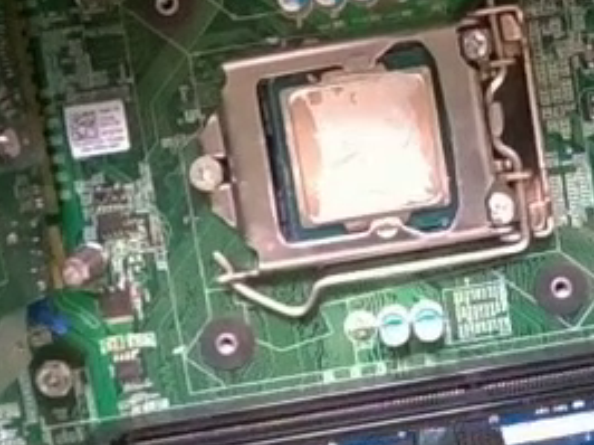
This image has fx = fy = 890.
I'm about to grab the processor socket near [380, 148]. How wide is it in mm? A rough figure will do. About 51 millimetres.
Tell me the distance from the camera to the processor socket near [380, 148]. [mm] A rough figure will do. About 188 millimetres.
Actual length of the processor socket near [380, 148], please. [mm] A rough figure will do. About 73 millimetres.
